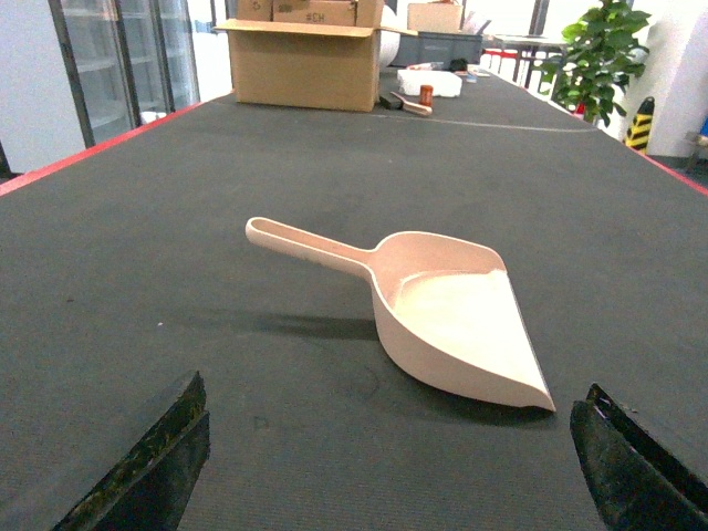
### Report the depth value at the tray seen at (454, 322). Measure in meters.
0.451 m

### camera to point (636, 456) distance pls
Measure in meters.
0.081 m

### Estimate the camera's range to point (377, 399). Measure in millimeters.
364 mm

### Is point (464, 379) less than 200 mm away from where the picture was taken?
nope

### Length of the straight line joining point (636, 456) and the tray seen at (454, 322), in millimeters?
372 mm

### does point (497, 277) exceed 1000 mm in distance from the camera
nope

